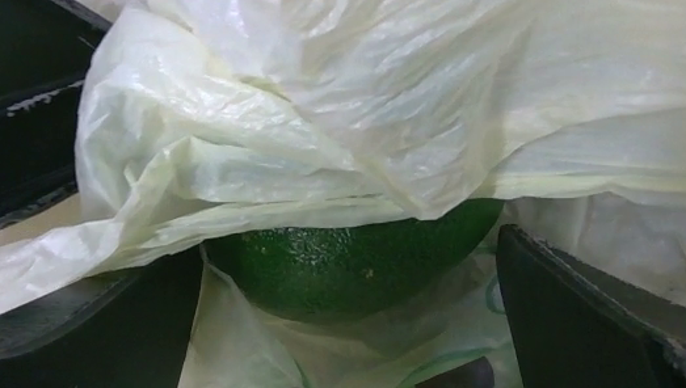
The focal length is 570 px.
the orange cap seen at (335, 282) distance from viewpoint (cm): not in this picture
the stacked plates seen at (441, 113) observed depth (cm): not in the image
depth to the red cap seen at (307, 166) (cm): no red cap in this image
